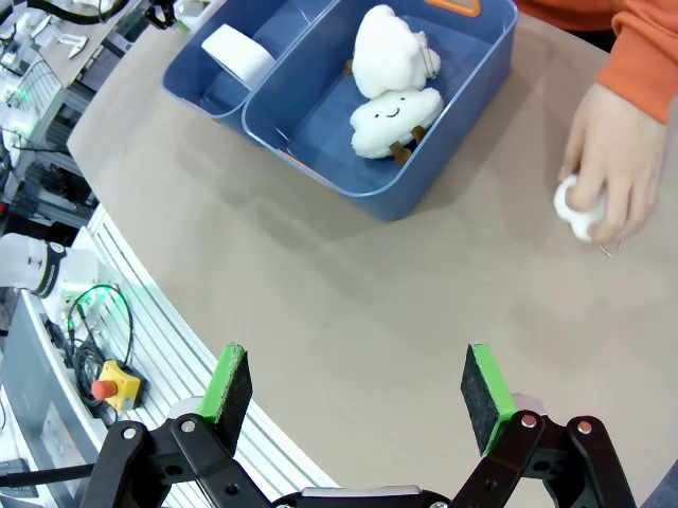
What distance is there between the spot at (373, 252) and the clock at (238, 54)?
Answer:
The clock at (238, 54) lies at a distance from the spot at (373, 252) of about 11.9 inches.
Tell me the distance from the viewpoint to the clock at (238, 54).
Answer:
The range from the camera to the clock at (238, 54) is 16.8 inches.
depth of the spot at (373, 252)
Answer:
The depth of the spot at (373, 252) is 15.8 inches.
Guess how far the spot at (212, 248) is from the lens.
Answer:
Seen from the camera, the spot at (212, 248) lies at a depth of 18.8 inches.
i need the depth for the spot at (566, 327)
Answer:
The camera sees the spot at (566, 327) at a depth of 12.5 inches.
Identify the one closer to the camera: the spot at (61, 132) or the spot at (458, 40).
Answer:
Out of the spot at (61, 132) and the spot at (458, 40), closest to the camera is the spot at (458, 40).
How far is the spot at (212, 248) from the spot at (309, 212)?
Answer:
The straight-line distance between the spot at (212, 248) and the spot at (309, 212) is 5.6 inches.
